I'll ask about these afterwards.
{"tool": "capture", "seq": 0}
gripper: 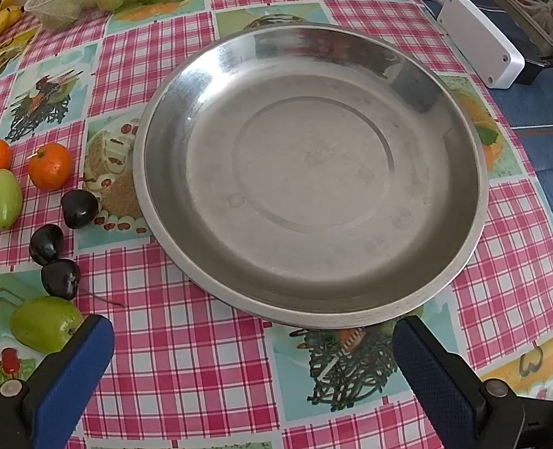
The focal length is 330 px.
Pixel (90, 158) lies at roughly 22.1 centimetres from the camera.
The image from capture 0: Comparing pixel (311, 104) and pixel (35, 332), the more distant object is pixel (311, 104).
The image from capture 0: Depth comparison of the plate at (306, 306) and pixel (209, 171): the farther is pixel (209, 171).
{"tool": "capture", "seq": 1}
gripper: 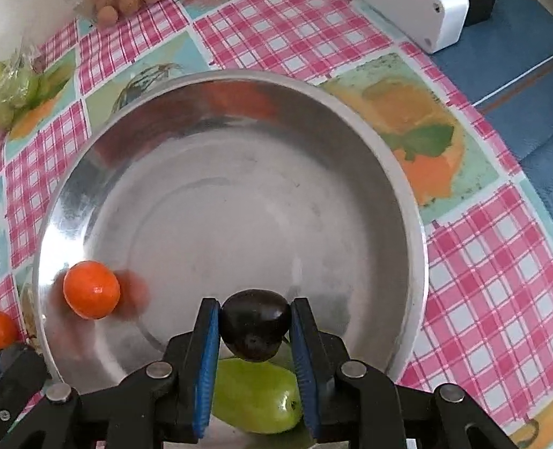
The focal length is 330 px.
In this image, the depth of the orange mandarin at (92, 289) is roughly 16.3 centimetres.
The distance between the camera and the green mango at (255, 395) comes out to 12.9 centimetres.
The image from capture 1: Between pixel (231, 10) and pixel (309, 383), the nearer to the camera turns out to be pixel (309, 383).
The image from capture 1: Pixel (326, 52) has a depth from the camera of 20.8 centimetres.
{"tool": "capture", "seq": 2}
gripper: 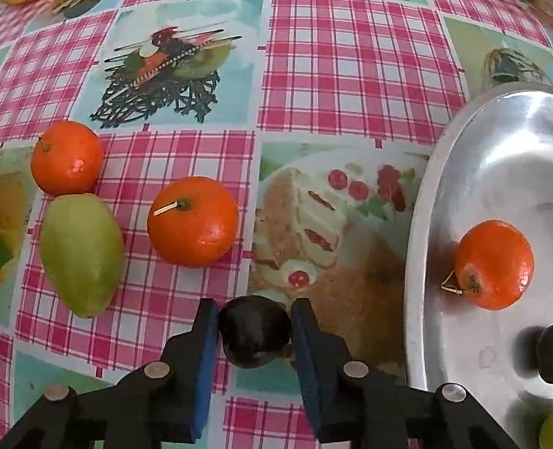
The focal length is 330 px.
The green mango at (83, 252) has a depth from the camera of 11.0 centimetres.
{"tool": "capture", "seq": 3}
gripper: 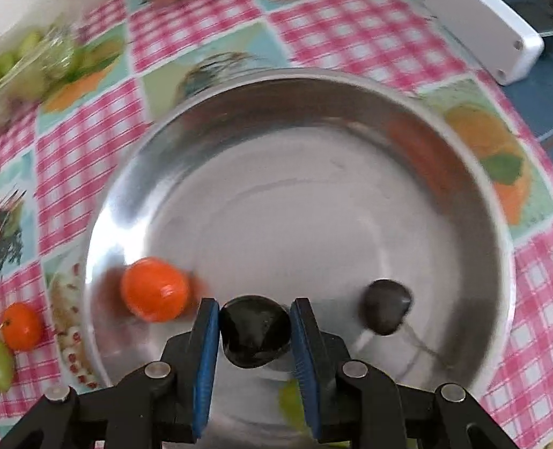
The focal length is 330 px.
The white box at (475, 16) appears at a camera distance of 17.4 centimetres.
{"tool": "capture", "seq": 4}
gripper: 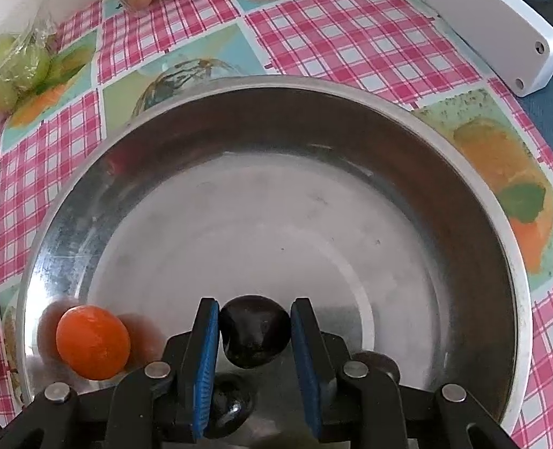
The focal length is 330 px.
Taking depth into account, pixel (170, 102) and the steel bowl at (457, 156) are 13.2 centimetres apart.
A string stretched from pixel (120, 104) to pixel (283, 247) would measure 15.3 centimetres.
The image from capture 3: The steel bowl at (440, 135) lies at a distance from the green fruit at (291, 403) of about 15.0 centimetres.
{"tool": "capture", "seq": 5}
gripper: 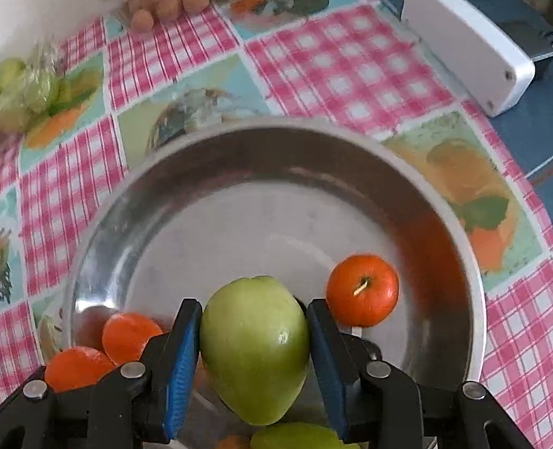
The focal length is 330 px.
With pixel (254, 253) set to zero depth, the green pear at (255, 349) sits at -9.4 centimetres.
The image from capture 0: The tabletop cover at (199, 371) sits 16.7 centimetres from the camera.
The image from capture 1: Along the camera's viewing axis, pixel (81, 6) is 22.4 centimetres out.
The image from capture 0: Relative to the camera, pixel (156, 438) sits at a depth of 14.9 centimetres.
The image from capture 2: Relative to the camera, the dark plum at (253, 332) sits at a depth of 10.9 centimetres.
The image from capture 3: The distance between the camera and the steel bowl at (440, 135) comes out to 15.2 centimetres.
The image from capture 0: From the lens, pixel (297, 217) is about 20.4 centimetres away.
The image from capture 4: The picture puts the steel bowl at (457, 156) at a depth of 11.5 centimetres.
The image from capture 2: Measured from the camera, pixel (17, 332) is 12.9 centimetres away.
